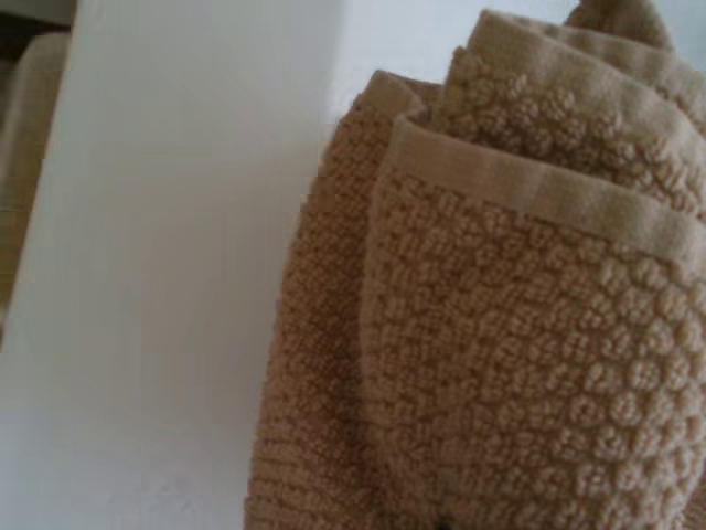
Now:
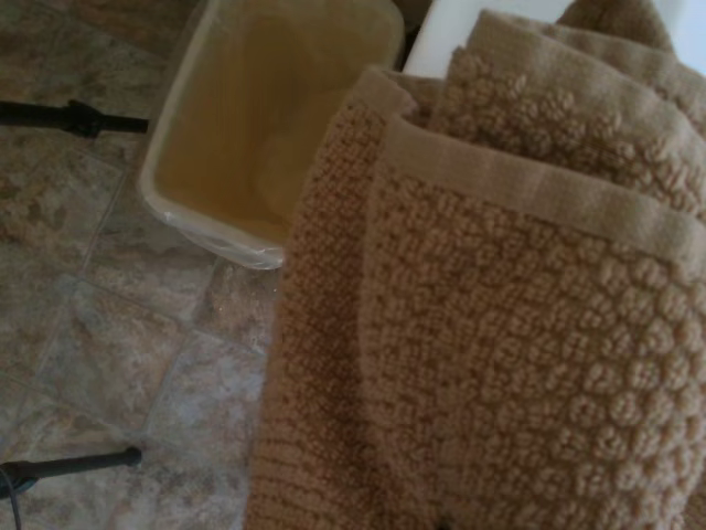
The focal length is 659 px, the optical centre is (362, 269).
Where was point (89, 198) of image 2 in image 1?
out of view
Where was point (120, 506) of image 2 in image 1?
out of view
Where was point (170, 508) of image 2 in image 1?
out of view
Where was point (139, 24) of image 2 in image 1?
out of view
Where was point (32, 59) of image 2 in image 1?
out of view
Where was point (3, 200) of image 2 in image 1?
out of view
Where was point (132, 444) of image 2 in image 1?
out of view
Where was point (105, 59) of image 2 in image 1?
out of view
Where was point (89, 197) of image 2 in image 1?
out of view
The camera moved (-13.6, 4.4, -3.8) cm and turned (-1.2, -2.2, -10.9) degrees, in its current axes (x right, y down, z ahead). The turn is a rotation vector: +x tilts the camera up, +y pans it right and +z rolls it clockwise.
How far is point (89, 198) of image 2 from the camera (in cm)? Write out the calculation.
In image 1: out of view, so can't triangulate
Estimated depth ≈ 111.8 cm
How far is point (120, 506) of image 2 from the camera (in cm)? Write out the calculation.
In image 1: out of view, so can't triangulate
Estimated depth ≈ 109.8 cm
